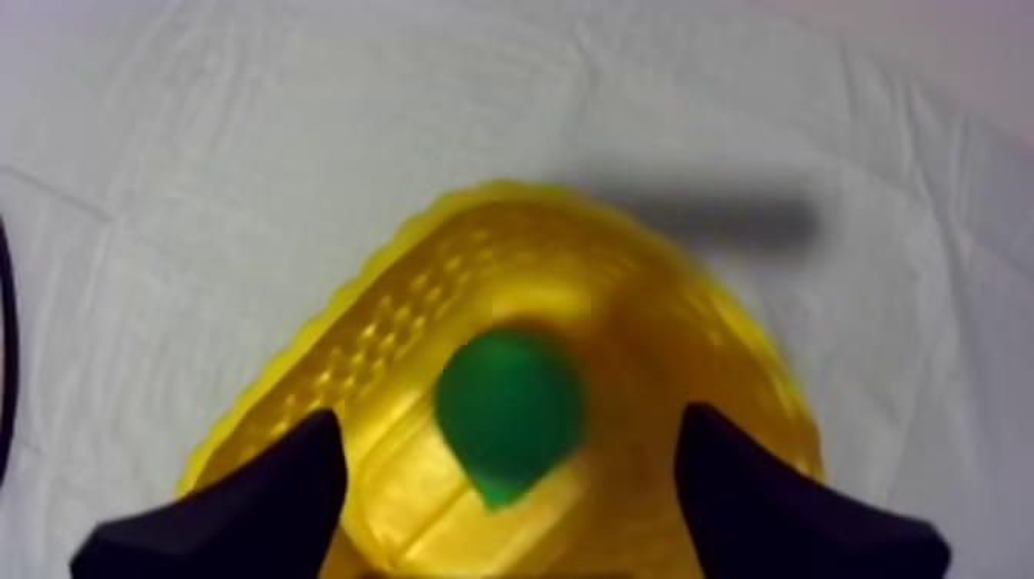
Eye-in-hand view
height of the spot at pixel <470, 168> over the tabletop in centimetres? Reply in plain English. Relative to the tabletop, the height of the spot at pixel <470, 168> is 0.0 centimeters.
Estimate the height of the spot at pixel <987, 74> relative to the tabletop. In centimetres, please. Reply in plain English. Measured up from the tabletop, the spot at pixel <987, 74> is at 3.0 centimeters.
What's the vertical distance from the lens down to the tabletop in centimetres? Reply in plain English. The lens's height over the tabletop is 28.0 centimeters.
